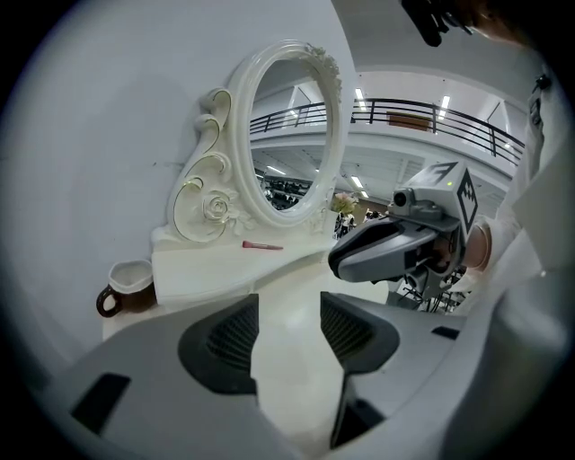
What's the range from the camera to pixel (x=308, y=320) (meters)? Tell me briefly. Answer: Estimated at 0.268 m.
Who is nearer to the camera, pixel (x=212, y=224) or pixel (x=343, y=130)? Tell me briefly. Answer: pixel (x=212, y=224)
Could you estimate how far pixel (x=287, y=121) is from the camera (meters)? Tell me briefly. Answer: 3.160 m.
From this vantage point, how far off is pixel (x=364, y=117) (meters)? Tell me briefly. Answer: Estimated at 2.195 m.
